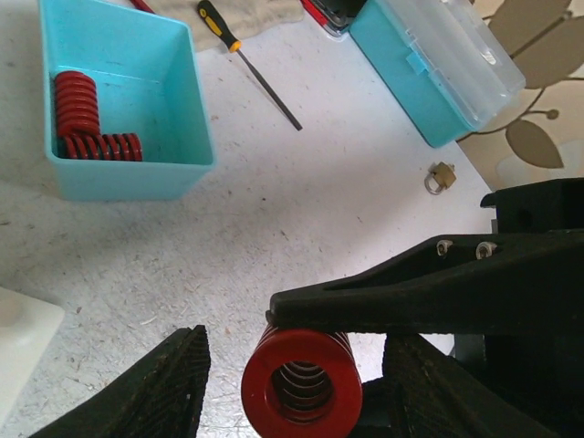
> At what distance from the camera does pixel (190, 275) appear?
Around 30.0 centimeters
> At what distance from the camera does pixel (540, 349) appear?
Around 9.6 centimeters
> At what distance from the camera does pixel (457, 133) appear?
Around 53.4 centimeters
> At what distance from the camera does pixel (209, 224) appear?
Around 32.6 centimeters
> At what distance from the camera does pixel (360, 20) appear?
Around 54.7 centimeters
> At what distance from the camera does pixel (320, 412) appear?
Around 8.6 centimeters
